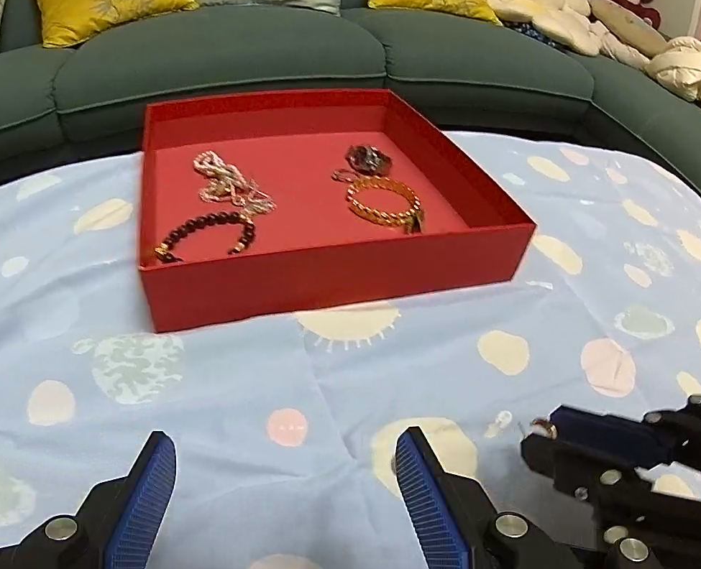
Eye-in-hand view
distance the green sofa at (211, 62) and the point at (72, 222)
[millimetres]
630 mm.
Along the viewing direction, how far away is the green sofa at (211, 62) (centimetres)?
78.3 cm.
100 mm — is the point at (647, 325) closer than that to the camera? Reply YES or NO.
NO.
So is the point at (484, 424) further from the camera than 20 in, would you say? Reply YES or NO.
NO.
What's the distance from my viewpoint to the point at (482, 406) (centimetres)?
22.5 cm.
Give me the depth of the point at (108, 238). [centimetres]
28.3 cm.
